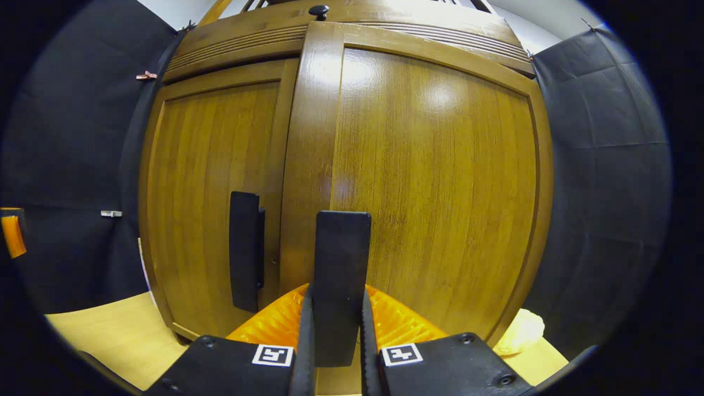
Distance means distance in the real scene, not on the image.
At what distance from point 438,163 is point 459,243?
0.270 feet

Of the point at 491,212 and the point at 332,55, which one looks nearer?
the point at 332,55

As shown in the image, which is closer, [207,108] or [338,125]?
[338,125]

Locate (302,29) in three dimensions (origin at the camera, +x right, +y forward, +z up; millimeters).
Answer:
(-60, 217, 252)

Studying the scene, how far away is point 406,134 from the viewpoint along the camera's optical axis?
0.171 m

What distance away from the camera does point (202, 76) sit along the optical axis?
0.759 feet

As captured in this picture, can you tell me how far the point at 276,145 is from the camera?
0.226m

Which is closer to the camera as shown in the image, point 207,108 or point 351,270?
point 351,270

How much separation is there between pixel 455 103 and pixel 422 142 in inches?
2.28

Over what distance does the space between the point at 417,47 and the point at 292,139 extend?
0.150 metres

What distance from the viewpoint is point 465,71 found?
16.7cm

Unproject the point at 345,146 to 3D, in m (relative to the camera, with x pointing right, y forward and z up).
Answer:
(-0.005, 0.167, 0.044)

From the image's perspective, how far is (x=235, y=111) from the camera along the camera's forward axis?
0.230m

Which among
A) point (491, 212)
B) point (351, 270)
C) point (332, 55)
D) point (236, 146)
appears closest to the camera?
point (351, 270)

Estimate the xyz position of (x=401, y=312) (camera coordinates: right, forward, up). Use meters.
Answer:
(0.026, 0.100, -0.066)

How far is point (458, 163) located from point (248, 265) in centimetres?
22.0

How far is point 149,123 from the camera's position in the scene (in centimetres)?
23.4

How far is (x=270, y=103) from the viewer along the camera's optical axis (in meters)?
0.226

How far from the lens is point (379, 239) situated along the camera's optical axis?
0.176 meters

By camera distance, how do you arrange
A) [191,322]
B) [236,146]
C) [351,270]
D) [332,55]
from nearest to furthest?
[351,270]
[332,55]
[236,146]
[191,322]

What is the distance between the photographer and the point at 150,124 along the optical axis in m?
0.234

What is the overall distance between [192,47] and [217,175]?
28.7 centimetres

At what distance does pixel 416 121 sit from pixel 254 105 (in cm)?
18.3
